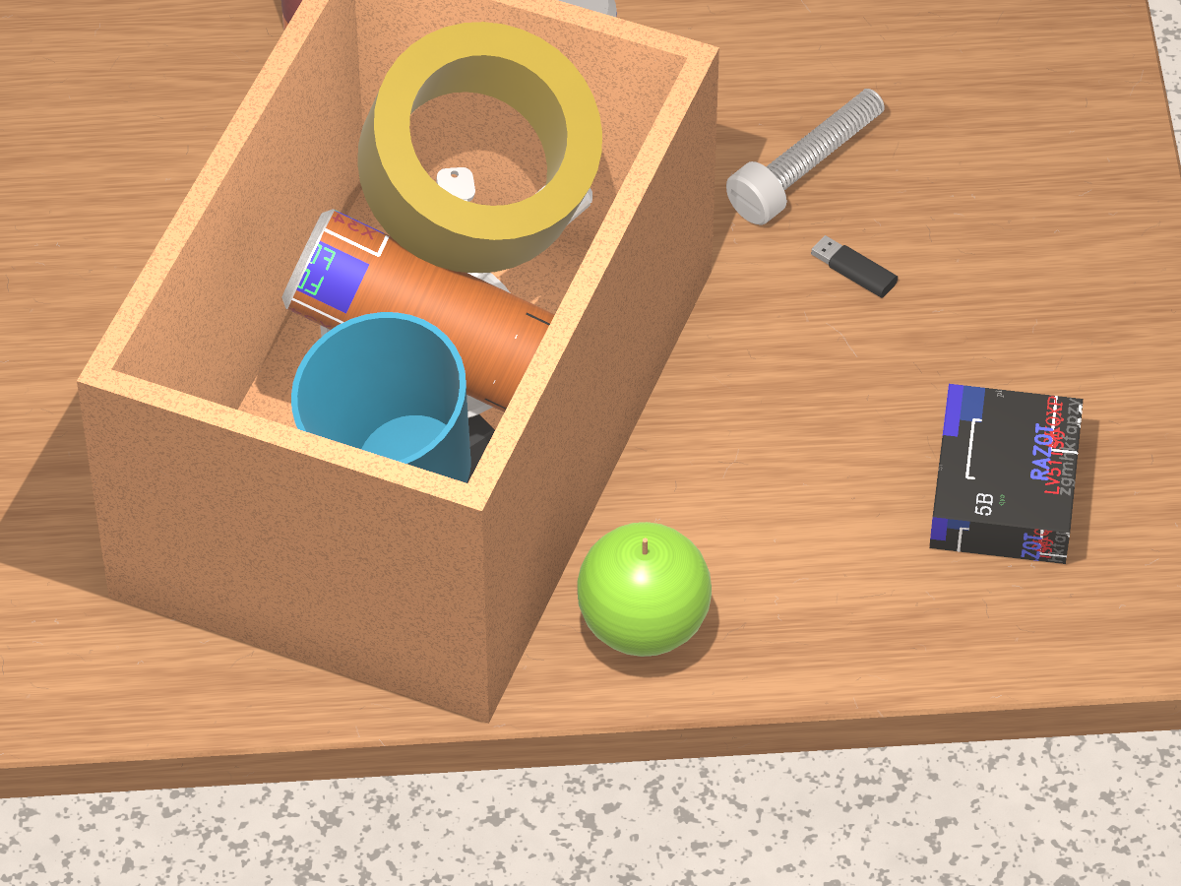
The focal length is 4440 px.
Input: Please tell me the depth of the cup at 388,392 as seen from the camera.
Output: roughly 7.0 feet
Input: Please tell me the depth of the USB stick at 854,266 as seen from the camera.
Output: roughly 7.5 feet
Input: distance camera the surface at 1047,423
Output: roughly 7.2 feet
